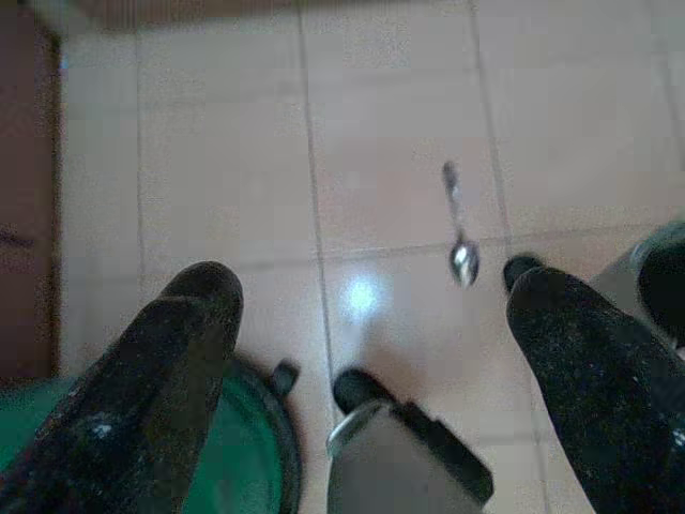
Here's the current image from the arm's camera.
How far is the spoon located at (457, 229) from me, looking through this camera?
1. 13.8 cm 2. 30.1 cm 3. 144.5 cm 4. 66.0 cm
4
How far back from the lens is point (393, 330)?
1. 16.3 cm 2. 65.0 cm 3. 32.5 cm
2
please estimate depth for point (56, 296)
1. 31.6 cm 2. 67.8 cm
2
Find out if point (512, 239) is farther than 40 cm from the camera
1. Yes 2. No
1
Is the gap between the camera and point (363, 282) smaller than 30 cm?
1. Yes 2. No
2
